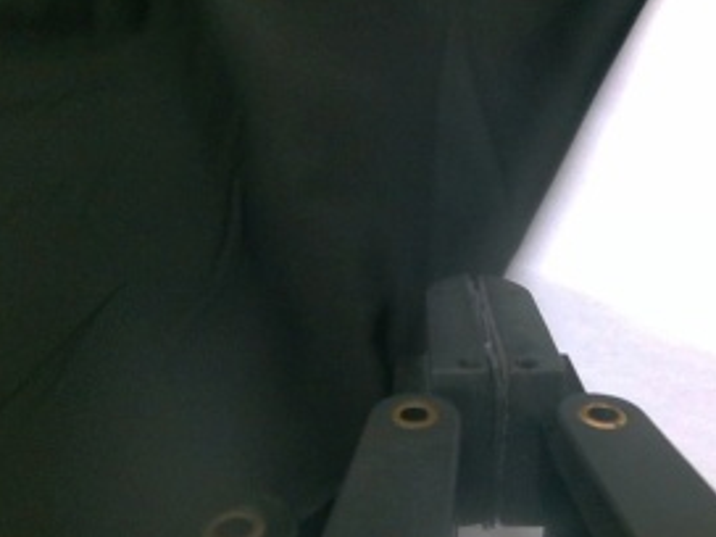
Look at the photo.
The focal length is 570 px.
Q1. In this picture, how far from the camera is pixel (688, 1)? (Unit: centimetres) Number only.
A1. 14.1

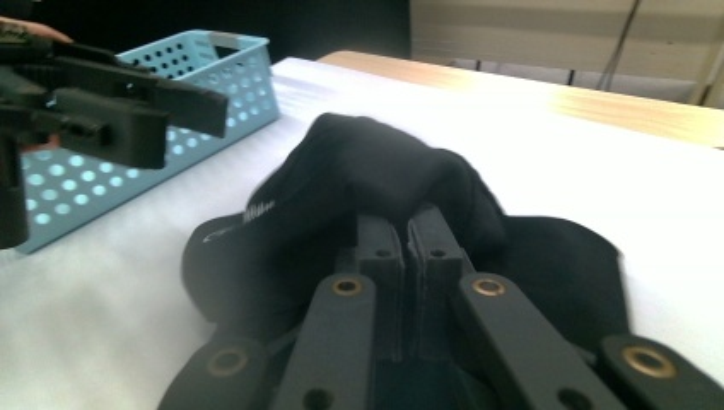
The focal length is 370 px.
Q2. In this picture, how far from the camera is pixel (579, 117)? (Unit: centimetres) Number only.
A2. 35.6

